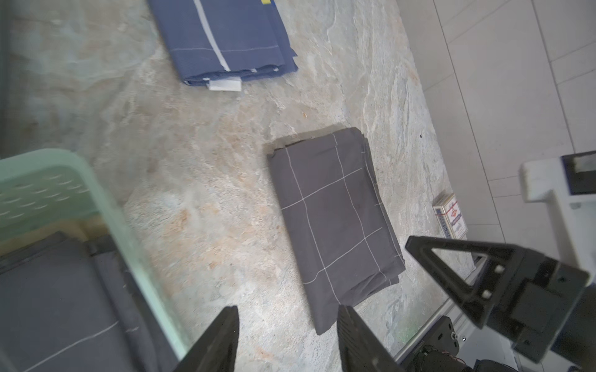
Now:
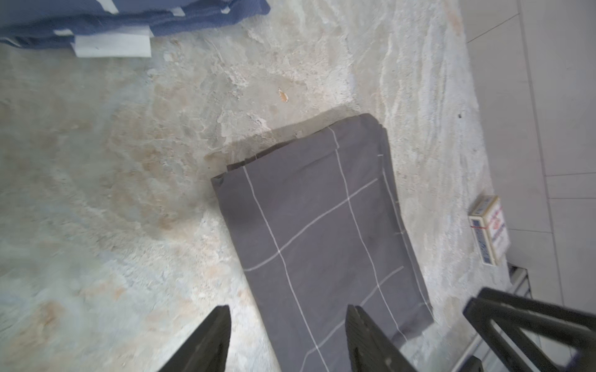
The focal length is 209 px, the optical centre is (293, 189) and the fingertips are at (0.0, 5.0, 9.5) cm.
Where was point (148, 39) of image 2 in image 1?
[240, 83]
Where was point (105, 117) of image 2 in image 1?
[216, 119]
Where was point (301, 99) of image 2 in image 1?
[314, 117]
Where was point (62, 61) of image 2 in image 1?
[200, 91]
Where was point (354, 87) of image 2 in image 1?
[346, 113]
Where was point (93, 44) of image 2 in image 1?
[216, 84]
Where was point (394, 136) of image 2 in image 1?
[373, 145]
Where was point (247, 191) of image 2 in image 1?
[287, 162]
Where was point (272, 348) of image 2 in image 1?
[296, 266]
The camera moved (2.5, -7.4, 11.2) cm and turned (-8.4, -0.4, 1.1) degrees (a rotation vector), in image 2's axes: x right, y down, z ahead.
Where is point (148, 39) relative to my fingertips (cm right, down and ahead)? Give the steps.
In image 1: (240, 83)
Lens distortion: small
Without the rotation = (240, 83) rotated by (8.4, 0.4, -1.1) degrees = (234, 42)
Shift in x = 234 − 148 = 86 px
Pixels from centre = 234 − 293 = -59 px
Depth = (focal length × move right − pixels from centre × move ahead) / shift = (209 × 2.5 − (-59) × 11.2) / 86 = (522.5 − (-660.8)) / 86 = 1183.3 / 86 = 13.8 cm
Right of the camera ≈ -9.6 cm
Down from the camera ≈ -9.4 cm
From the fingertips = (right, down, depth) − fingertips = (-9.6, -9.4, 13.8) − (0.0, 5.0, 9.5) = (-9.6, -14.4, 4.3) cm
Is that point where the fingertips would close? no
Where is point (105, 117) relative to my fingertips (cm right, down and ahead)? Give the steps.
In image 1: (216, 119)
Lens distortion: small
Without the rotation = (216, 119) rotated by (8.4, 0.4, -1.1) degrees = (211, 85)
Shift in x = 211 − 105 = 106 px
Pixels from centre = 211 − 293 = -82 px
Depth = (focal length × move right − pixels from centre × move ahead) / shift = (209 × 2.5 − (-82) × 11.2) / 106 = (522.5 − (-918.4)) / 106 = 1440.9 / 106 = 13.6 cm
Right of the camera ≈ -12.3 cm
Down from the camera ≈ -4.4 cm
From the fingertips = (right, down, depth) − fingertips = (-12.3, -4.4, 13.6) − (0.0, 5.0, 9.5) = (-12.3, -9.4, 4.1) cm
Is that point where the fingertips would close? no
